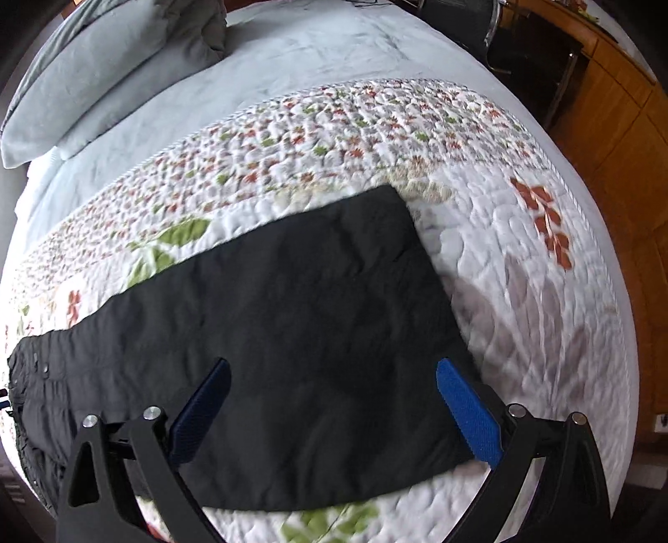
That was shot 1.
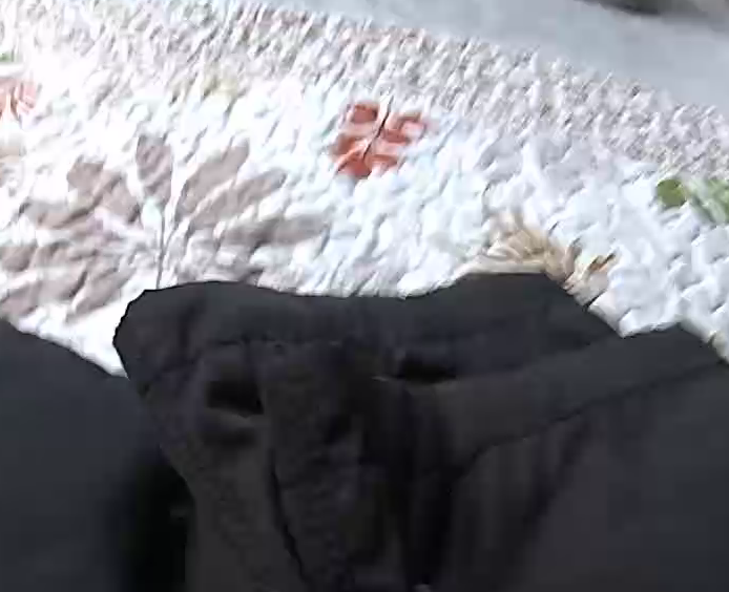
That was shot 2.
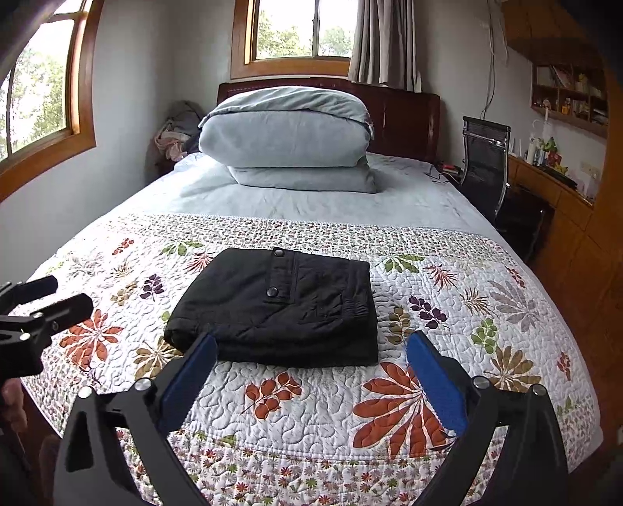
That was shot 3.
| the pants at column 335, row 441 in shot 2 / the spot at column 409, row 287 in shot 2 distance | 17.5 cm |
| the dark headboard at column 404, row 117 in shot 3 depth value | 159.6 cm |
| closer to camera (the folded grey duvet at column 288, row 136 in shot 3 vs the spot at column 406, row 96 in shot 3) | the folded grey duvet at column 288, row 136 in shot 3 |
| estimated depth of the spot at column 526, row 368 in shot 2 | 20.2 cm |
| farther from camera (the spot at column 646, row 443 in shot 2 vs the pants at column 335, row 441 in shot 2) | the spot at column 646, row 443 in shot 2 |
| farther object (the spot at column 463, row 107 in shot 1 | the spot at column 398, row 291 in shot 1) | the spot at column 463, row 107 in shot 1 |
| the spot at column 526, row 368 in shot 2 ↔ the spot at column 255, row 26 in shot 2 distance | 48.1 cm |
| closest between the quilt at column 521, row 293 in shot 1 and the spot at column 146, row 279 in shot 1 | the quilt at column 521, row 293 in shot 1 |
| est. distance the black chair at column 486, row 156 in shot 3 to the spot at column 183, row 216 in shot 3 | 163.1 cm |
